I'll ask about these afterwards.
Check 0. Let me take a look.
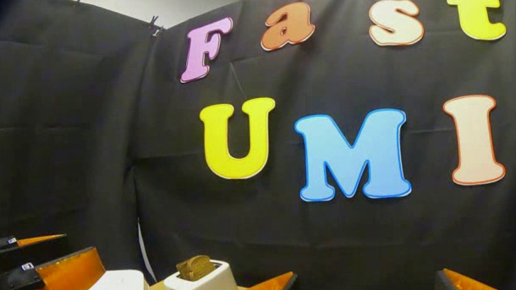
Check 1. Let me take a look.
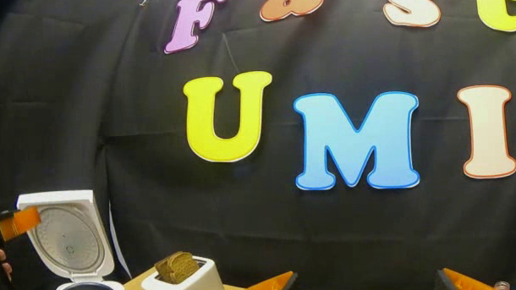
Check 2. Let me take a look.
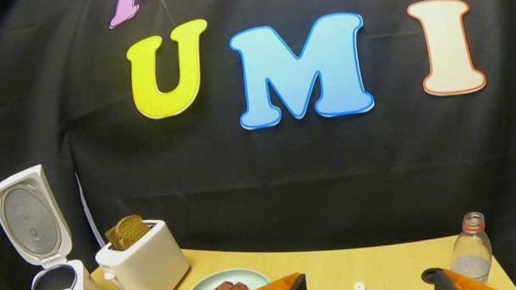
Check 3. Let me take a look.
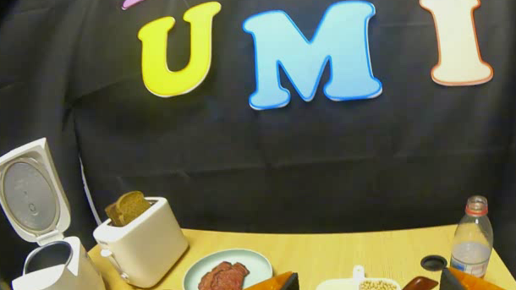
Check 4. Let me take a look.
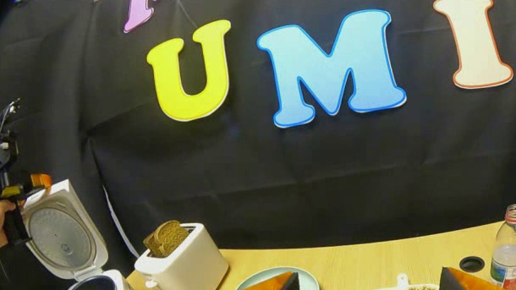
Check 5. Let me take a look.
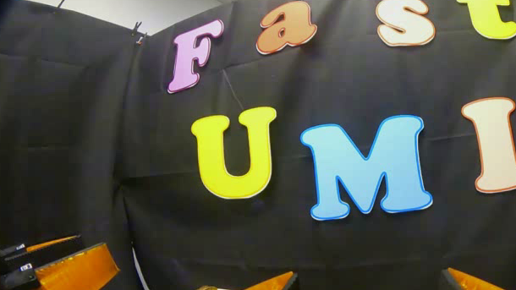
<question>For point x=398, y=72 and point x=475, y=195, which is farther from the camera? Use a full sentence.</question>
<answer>Of the pair point x=398, y=72 and point x=475, y=195, the one farther out is point x=398, y=72.</answer>
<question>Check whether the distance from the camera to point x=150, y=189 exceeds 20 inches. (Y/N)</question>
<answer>Y</answer>
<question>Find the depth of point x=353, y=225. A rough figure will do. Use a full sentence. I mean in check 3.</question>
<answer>The distance from the camera to point x=353, y=225 is 27 inches.</answer>
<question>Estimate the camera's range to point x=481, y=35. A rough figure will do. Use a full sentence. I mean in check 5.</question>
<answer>The distance from the camera to point x=481, y=35 is 23 inches.</answer>
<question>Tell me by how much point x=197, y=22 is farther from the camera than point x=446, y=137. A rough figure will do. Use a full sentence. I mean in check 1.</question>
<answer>The offset in depth of point x=197, y=22 relative to point x=446, y=137 is 13 inches.</answer>
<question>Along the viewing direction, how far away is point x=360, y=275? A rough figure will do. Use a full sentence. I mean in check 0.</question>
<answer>The range from the camera to point x=360, y=275 is 29 inches.</answer>
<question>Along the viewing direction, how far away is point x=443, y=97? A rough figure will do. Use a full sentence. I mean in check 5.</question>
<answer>The camera is separated from point x=443, y=97 by 24 inches.</answer>
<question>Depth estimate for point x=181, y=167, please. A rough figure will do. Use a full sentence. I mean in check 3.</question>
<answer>From where the picture was taken, point x=181, y=167 is about 34 inches away.</answer>
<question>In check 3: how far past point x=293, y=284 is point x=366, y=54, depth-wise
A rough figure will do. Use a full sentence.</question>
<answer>From the viewpoint, point x=366, y=54 is farther than point x=293, y=284 by approximately 19 inches.</answer>
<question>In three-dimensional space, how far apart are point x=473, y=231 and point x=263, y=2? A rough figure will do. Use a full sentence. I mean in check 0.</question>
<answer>Point x=473, y=231 and point x=263, y=2 sit about 50 inches from each other.</answer>
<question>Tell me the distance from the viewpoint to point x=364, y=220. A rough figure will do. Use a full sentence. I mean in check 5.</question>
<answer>The depth of point x=364, y=220 is 27 inches.</answer>
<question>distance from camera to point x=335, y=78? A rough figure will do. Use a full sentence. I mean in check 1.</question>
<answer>In camera coordinates, point x=335, y=78 has a depth of 29 inches.</answer>
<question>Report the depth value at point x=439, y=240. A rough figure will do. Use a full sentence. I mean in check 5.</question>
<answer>The scene depth at point x=439, y=240 is 23 inches.</answer>
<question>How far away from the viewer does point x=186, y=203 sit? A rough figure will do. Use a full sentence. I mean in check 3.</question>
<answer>The estimated depth of point x=186, y=203 from the camera is 35 inches.</answer>
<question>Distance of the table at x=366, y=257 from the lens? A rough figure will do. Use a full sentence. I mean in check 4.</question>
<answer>From where the picture was taken, the table at x=366, y=257 is about 22 inches away.</answer>
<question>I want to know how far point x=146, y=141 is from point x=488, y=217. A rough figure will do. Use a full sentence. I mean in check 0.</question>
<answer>The actual distance between point x=146, y=141 and point x=488, y=217 is close to 52 inches.</answer>
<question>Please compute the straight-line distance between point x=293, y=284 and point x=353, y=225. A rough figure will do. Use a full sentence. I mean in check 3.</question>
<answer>The distance of point x=293, y=284 from point x=353, y=225 is about 25 inches.</answer>
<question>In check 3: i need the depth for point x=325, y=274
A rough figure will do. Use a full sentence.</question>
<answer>The image puts point x=325, y=274 at a depth of 19 inches.</answer>
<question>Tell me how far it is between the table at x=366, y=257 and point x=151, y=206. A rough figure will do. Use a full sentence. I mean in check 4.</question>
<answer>distance from the table at x=366, y=257 to point x=151, y=206 is roughly 31 inches</answer>
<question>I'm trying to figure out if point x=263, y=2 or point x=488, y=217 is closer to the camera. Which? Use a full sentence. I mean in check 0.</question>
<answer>Of the two, point x=263, y=2 and point x=488, y=217, the one nearest the camera is point x=488, y=217.</answer>
